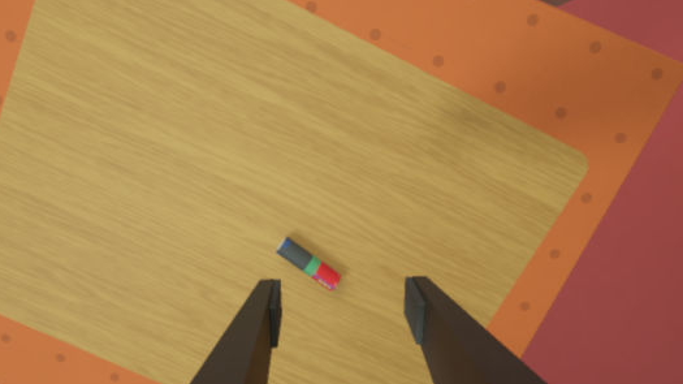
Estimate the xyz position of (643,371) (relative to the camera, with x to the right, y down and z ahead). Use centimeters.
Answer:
(81.8, 48.8, 109.3)

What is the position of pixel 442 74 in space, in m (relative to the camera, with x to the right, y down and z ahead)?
(0.068, -0.080, 0.256)

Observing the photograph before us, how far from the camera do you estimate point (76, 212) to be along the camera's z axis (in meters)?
0.27

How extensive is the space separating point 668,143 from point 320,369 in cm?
105.6

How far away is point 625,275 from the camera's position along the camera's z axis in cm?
102.5

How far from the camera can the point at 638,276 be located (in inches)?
40.42

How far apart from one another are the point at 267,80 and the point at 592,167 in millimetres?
236

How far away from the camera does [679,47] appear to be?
89.6 centimetres

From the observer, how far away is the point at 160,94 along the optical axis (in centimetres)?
25.1

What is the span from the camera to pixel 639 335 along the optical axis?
1.07 meters

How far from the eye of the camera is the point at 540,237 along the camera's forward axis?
0.936ft

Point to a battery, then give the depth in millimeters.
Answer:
[308,263], 269 millimeters

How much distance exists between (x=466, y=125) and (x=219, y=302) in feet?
0.74

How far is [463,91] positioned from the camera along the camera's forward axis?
259 mm
